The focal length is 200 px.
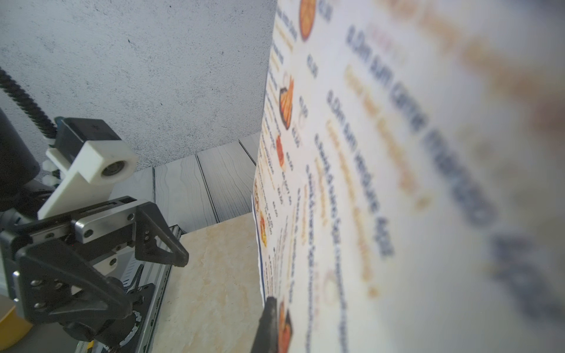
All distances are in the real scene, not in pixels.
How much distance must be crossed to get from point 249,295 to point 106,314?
31.5cm

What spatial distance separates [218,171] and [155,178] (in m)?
0.176

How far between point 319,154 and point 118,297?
0.596 feet

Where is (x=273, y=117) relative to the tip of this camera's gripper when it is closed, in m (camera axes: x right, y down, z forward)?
(-0.004, -0.089, 0.022)

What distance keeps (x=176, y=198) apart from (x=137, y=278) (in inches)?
8.69

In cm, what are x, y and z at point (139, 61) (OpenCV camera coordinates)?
(-30.5, -25.6, 43.1)

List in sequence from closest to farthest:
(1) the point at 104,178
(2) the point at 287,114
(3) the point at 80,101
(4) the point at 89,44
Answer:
(2) the point at 287,114 → (1) the point at 104,178 → (4) the point at 89,44 → (3) the point at 80,101

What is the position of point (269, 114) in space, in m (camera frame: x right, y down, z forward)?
(-0.006, -0.044, 0.126)

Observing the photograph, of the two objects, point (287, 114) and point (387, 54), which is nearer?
point (387, 54)

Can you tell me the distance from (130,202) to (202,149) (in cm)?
37.0

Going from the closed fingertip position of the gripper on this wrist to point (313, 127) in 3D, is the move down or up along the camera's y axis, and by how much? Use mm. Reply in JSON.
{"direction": "up", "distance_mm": 70}

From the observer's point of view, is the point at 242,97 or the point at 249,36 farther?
the point at 242,97

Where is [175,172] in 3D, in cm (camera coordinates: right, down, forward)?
(-30.1, -4.0, 57.5)

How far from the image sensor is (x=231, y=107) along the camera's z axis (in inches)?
20.49

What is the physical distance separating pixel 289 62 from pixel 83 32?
542 millimetres

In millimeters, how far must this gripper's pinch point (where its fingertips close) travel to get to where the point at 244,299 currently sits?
384

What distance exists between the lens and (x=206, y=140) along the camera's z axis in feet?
1.806

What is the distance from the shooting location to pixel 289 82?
0.091 metres

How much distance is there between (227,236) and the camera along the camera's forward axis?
583mm

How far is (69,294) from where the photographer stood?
0.520 ft

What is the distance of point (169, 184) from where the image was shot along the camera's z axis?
23.25 inches

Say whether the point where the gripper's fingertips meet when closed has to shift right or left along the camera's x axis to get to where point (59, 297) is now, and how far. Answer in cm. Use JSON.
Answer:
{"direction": "left", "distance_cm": 17.3}

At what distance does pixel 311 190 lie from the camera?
0.071 m

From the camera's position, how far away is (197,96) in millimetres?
490

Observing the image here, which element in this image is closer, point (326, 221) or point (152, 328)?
point (326, 221)

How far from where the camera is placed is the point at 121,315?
0.496ft

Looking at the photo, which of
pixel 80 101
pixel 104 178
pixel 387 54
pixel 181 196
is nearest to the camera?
pixel 387 54
